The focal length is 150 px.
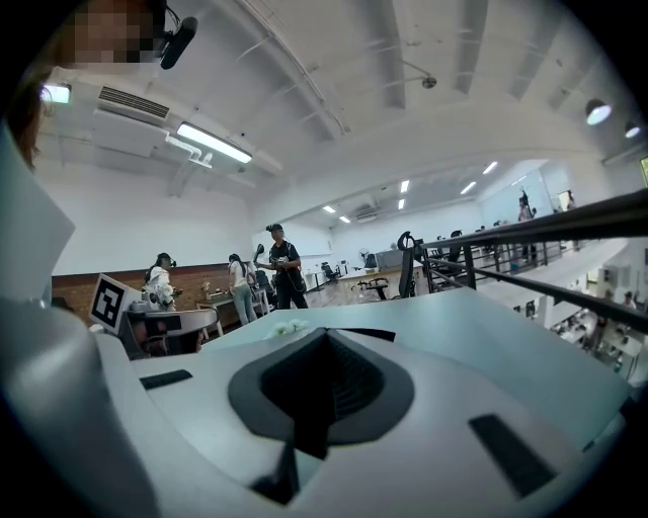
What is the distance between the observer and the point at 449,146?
182.9cm

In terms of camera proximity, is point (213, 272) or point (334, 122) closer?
point (334, 122)

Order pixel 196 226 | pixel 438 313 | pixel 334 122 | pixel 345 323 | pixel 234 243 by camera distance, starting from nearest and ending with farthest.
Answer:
pixel 438 313 < pixel 345 323 < pixel 334 122 < pixel 196 226 < pixel 234 243

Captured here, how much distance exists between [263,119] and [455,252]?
12.916 feet

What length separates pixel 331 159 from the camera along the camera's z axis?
2680mm

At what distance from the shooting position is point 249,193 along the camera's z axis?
3.58m

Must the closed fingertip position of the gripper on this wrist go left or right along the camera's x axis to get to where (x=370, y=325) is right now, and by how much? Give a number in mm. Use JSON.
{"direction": "right", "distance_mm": 177}

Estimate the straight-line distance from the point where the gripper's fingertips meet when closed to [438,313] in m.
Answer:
0.59

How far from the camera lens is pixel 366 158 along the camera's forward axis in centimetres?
242.4

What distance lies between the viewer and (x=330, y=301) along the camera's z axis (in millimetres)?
3885

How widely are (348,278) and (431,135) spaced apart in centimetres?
288.2

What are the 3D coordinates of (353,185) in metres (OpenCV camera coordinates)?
(0.494, -1.253, 2.552)

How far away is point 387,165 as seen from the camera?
7.517 feet

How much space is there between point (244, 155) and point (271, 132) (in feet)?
2.35

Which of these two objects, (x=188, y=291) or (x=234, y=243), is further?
(x=234, y=243)

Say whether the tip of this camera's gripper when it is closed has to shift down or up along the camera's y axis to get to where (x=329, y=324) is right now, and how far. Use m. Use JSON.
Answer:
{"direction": "down", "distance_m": 0.250}

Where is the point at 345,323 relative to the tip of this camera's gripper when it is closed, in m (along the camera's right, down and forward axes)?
(0.091, 0.234, 0.509)

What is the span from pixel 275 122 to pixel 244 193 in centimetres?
207.1

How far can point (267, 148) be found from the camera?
2.46 metres

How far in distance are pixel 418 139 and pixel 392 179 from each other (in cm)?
94.1

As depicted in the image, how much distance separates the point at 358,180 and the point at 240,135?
2200 mm

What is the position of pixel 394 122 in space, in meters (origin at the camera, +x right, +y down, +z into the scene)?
(1.258, -2.455, 2.142)

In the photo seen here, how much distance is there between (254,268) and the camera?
3.56m

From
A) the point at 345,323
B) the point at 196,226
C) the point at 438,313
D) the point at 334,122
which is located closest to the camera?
the point at 438,313

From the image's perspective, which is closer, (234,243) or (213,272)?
(213,272)

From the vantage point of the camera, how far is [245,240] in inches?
137.39

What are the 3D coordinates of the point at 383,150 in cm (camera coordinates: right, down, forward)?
(100.9, -187.0, 229.0)
